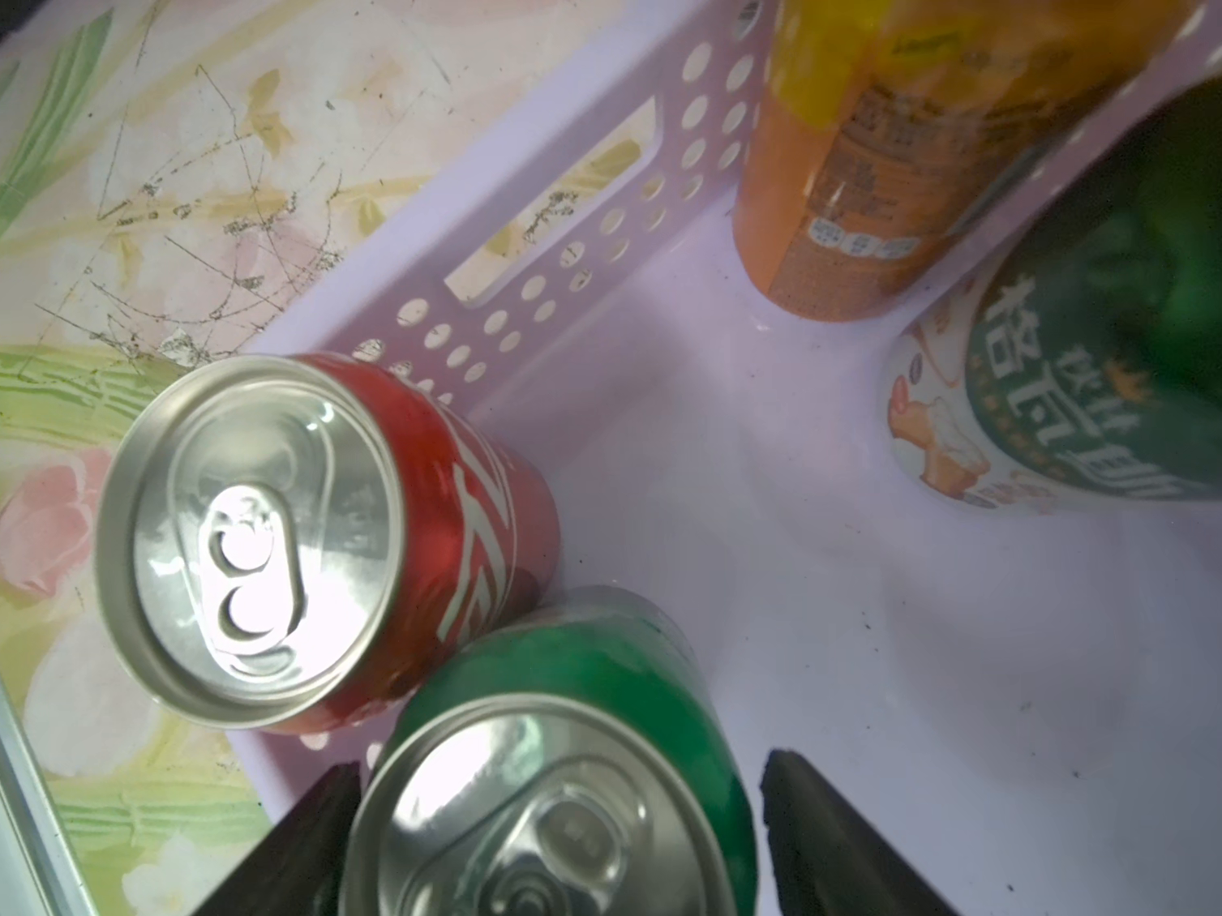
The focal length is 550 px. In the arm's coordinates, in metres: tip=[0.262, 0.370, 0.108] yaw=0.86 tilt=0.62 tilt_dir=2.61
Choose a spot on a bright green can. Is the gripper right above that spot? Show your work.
Bright green can: pixel (549, 843)
Where the gripper would land: (564, 786)
Error right in the picture: about 0.001 m
Error up in the picture: about 0.001 m
Picture right, in the arm's axes = (cos(yaw), sin(yaw)) = (cos(0.86), sin(0.86)) = (0.652, 0.758)
Picture up, in the arm's axes = (-sin(yaw), cos(yaw)) = (-0.758, 0.652)
Move = error right * picture right + error up * picture up = 0.001 * (0.652, 0.758) + 0.001 * (-0.758, 0.652) = (0.000, 0.001) m
Target = tip + move = (0.262, 0.370) + (0.000, 0.001) = (0.262, 0.371) m
Distance to move = sqrt(0.000^2 + 0.001^2) = 0.001 m
Lined up (within 0.02 m)? 0.001 < 0.02, so yes
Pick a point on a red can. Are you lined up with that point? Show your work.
Red can: pixel (260, 540)
Where the gripper would land: (564, 786)
Error right in the picture: about -0.047 m
Error up in the picture: about 0.039 m
Picture right, in the arm's axes = (cos(yaw), sin(yaw)) = (cos(0.86), sin(0.86)) = (0.652, 0.758)
Picture up, in the arm's axes = (-sin(yaw), cos(yaw)) = (-0.758, 0.652)
Move = error right * picture right + error up * picture up = -0.047 * (0.652, 0.758) + 0.039 * (-0.758, 0.652) = (-0.060, -0.010) m
Target = tip + move = (0.262, 0.370) + (-0.060, -0.010) = (0.202, 0.360) m
Distance to move = sqrt((-0.060)^2 + (-0.010)^2) = 0.061 m
Lined up (within 0.02 m)? 0.061 >= 0.02, so no
